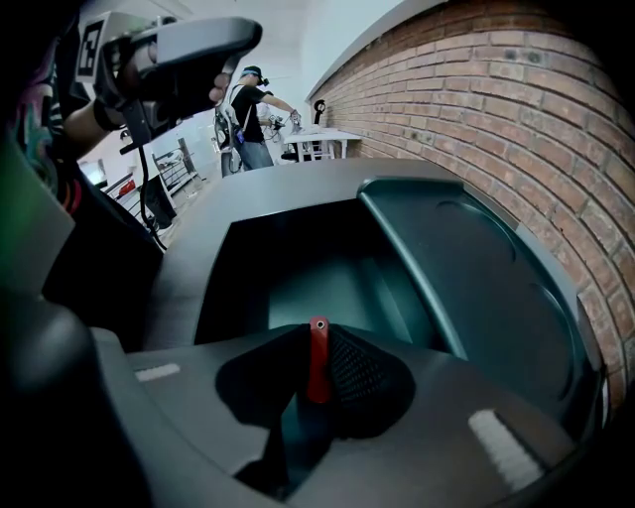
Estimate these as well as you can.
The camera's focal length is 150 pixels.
Estimate depth: the dark green box @ 298,273. (Unit: mm) A rough figure will do. Measured from the camera, the dark green box @ 298,273 is 169 mm away.
Estimate depth: the surface at 256,325. (Unit: mm) A rough figure will do. Measured from the camera, the surface at 256,325 is 131 mm away.
Estimate depth: the surface at 196,273. (Unit: mm) A rough figure will do. Measured from the camera, the surface at 196,273 is 153 mm away.
Estimate depth: the surface at 411,176. (Unit: mm) A rough figure will do. Measured from the camera, the surface at 411,176 is 341 mm away.
Estimate depth: the surface at 441,144. (Unit: mm) A rough figure will do. Measured from the camera, the surface at 441,144 is 398 mm away.
